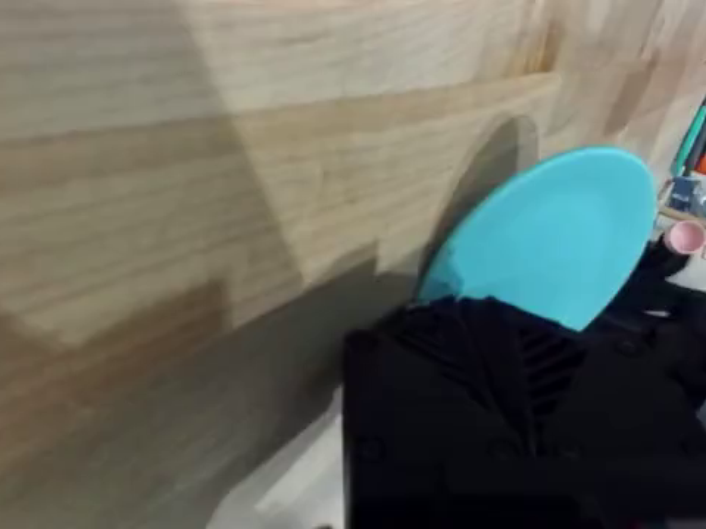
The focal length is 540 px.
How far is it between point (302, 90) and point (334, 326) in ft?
0.242

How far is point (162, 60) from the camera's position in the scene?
0.076 metres

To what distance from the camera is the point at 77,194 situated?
74 millimetres

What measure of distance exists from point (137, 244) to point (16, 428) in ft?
0.111

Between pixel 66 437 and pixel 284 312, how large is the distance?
0.179ft

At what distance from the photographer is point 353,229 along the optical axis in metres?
0.141

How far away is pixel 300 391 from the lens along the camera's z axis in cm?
15.5

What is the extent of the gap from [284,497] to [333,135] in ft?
0.403

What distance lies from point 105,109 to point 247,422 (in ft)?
0.296

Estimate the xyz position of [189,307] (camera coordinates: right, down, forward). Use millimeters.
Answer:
(-32, 8, 102)

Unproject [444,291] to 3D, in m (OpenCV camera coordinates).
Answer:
(0.033, 0.010, 0.191)

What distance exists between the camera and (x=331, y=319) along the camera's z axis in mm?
152

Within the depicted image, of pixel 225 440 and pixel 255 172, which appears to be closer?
pixel 255 172

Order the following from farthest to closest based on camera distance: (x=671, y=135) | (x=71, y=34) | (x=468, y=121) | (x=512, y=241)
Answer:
(x=671, y=135) > (x=512, y=241) > (x=468, y=121) > (x=71, y=34)

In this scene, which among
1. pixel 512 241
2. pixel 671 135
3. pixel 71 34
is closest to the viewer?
pixel 71 34

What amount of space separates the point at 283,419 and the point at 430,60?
0.105 metres

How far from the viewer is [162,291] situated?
9.4 centimetres

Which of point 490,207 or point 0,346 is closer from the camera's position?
point 0,346

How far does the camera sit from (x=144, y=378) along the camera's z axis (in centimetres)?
10.0

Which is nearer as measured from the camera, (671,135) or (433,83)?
(433,83)

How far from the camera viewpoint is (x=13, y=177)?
6.6cm

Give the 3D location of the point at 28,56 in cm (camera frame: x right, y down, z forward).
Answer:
(-3.8, -2.5, 6.2)

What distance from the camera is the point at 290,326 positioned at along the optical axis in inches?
5.32
